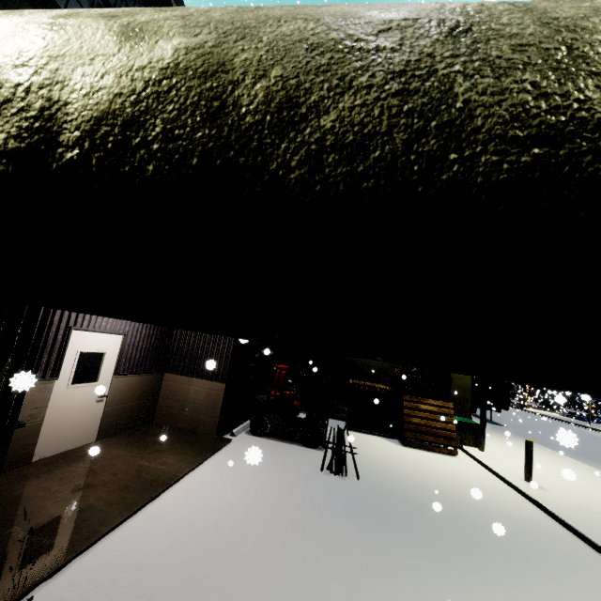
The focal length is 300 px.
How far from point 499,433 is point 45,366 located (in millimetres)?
20839

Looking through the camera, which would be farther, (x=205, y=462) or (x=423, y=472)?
(x=423, y=472)

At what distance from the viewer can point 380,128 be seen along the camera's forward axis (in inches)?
22.7

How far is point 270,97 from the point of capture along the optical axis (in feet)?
2.01

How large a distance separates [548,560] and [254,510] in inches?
203

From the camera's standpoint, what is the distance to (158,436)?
7.96 m

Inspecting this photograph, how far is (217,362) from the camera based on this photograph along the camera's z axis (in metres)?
9.16

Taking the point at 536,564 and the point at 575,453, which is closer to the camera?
the point at 536,564

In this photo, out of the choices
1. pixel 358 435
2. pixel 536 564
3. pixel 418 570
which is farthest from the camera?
pixel 358 435

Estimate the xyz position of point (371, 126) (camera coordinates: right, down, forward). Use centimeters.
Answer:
(14, -34, 58)

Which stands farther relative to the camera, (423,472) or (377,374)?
(377,374)

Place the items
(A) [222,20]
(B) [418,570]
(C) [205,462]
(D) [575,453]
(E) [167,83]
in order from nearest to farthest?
1. (E) [167,83]
2. (A) [222,20]
3. (B) [418,570]
4. (C) [205,462]
5. (D) [575,453]

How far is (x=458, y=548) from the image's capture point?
507cm

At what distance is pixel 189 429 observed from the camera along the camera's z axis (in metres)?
8.88

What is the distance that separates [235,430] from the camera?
9.32 m

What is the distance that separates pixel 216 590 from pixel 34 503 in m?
3.06

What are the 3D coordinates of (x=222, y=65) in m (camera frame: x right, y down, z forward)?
(-0.17, -0.50, 0.64)

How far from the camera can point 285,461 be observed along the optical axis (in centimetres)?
782

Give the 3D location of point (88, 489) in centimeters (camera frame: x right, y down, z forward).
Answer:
(-348, 311, 494)

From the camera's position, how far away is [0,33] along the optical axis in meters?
0.77

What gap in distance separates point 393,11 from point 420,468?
35.2 ft

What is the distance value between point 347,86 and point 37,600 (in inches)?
194

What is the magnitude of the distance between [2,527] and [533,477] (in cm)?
1282
